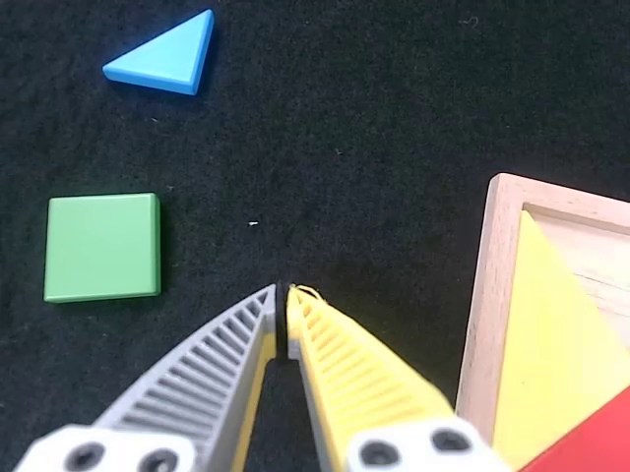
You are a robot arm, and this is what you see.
the spot at (224,324) vs the blue triangle located at (168,58) farther: blue triangle located at (168,58)
the tray located at (484,306) z-depth (cm): 16.1
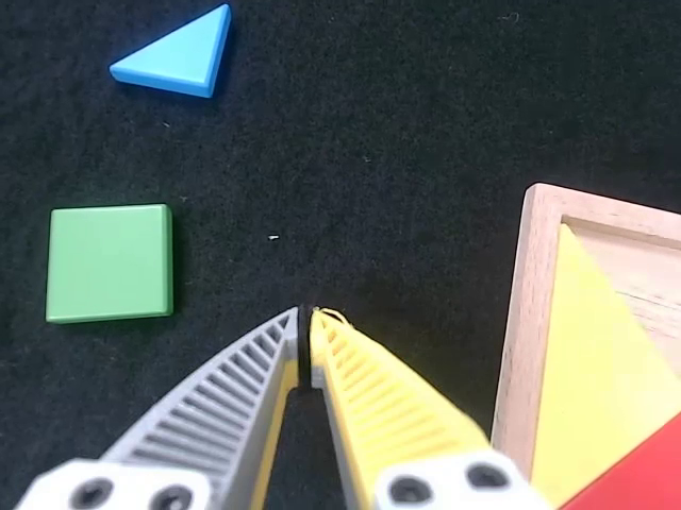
the green square located at (110,262) vs the spot at (388,460) farther: green square located at (110,262)
the tray located at (520,320) z-depth (cm): 16.1
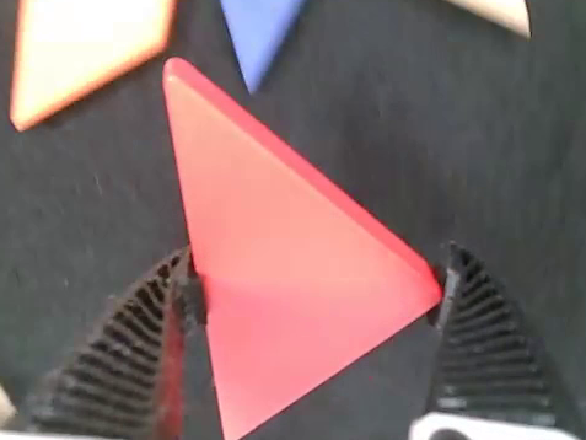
the spot at (429,214) vs the spot at (213,390) farther: spot at (213,390)
the spot at (520,148) z-depth (cm): 17.6
